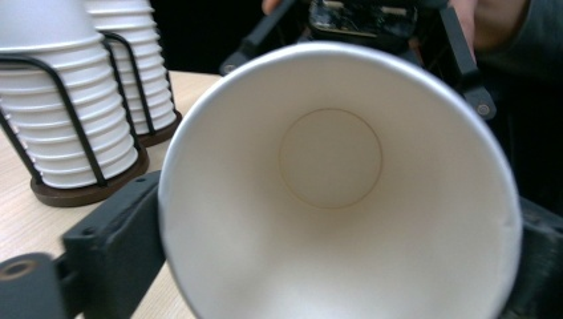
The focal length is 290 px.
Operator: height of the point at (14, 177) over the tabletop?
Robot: 0.0 in.
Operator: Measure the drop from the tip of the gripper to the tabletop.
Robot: 4.2 in.
